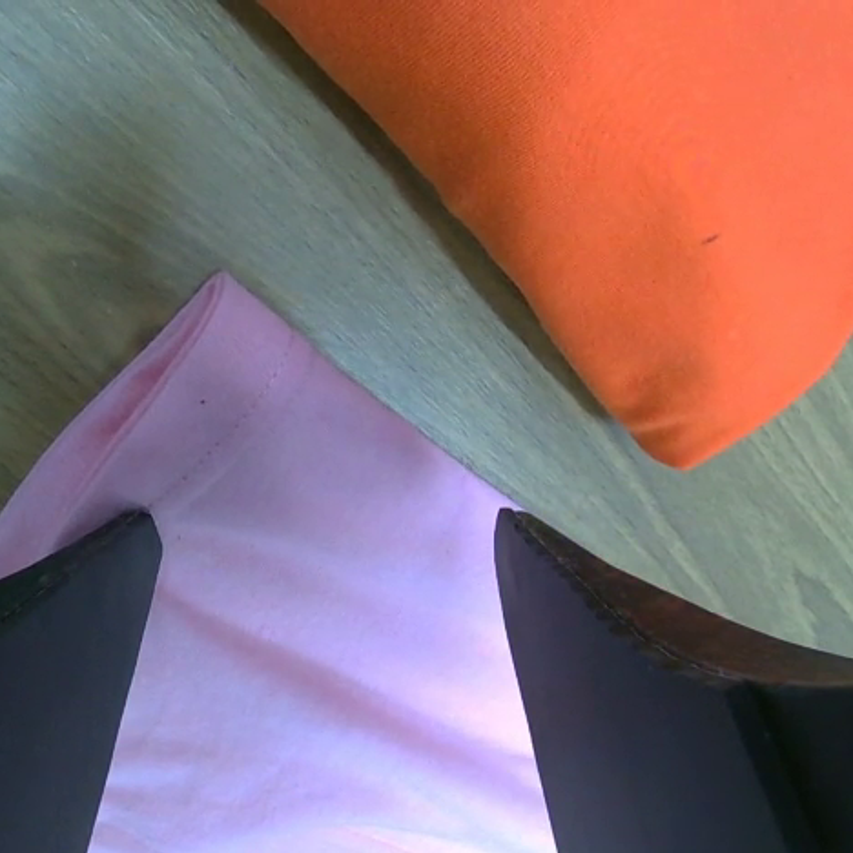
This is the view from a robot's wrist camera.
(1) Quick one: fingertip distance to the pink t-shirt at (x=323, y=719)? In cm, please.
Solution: 6.3
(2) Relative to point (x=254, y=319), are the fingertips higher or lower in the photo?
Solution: lower
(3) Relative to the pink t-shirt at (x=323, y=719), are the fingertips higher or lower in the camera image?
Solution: higher
